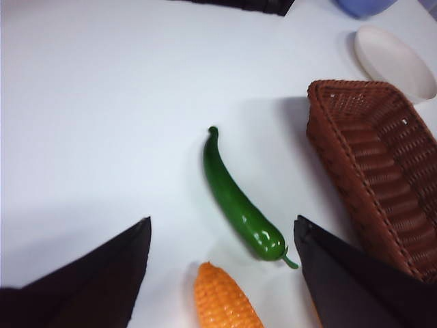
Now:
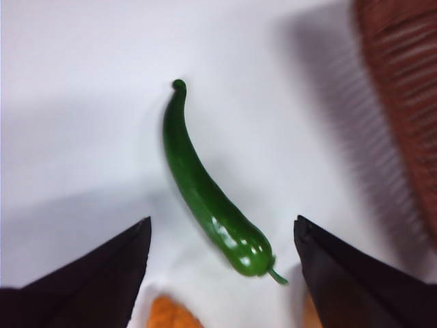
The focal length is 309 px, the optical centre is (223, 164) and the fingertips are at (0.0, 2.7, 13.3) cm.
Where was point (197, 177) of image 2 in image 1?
[230, 186]
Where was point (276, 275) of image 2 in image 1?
[288, 260]
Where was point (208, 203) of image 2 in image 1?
[239, 202]
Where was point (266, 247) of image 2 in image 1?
[280, 240]
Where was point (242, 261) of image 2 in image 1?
[263, 248]
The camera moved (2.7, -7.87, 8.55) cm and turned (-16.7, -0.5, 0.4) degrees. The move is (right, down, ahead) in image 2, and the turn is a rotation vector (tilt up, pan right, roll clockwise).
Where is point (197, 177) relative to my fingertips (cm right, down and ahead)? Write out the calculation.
In image 1: (230, 186)
Lens distortion: small
Corrected for the turn = (230, 186) rotated by (16.7, 0.5, -0.4) degrees = (233, 95)
Shift in y = 95 - 177 = -82 px
Pixels from centre = 95 - 164 = -69 px
Depth = (focal length * move down - pixels from centre * move ahead) / shift = (309 * (-7.87) - (-69) * 8.55) / (-82) = (-2431.83 - (-589.95)) / (-82) = -1841.88 / (-82) = 22.5 cm
Right of the camera = (x - centre x) * depth / focal length = (197 - 223) * 22.5 / 309 = -1.9 cm
Down from the camera = (y - centre y) * depth / focal length = (177 - 164) * 22.5 / 309 = 0.9 cm
Offset = (right, down, depth) - fingertips = (-1.9, 0.9, 22.5) - (0.0, 2.7, 13.3) = (-1.9, -1.8, 9.2) cm
Between the fingers? no
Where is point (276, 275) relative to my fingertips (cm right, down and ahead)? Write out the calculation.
In image 1: (288, 260)
Lens distortion: small
Corrected for the turn = (288, 260) rotated by (16.7, 0.5, -0.4) degrees = (288, 167)
Shift in y = 167 - 275 = -108 px
Pixels from centre = 167 - 164 = 3 px
Depth = (focal length * move down - pixels from centre * move ahead) / shift = (309 * (-7.87) - 3 * 8.55) / (-108) = (-2431.83 - 25.65) / (-108) = -2457.48 / (-108) = 22.8 cm
Right of the camera = (x - centre x) * depth / focal length = (276 - 223) * 22.8 / 309 = 3.9 cm
Down from the camera = (y - centre y) * depth / focal length = (275 - 164) * 22.8 / 309 = 8.2 cm
Offset = (right, down, depth) - fingertips = (3.9, 8.2, 22.8) - (0.0, 2.7, 13.3) = (3.9, 5.5, 9.5) cm
Between the fingers? no
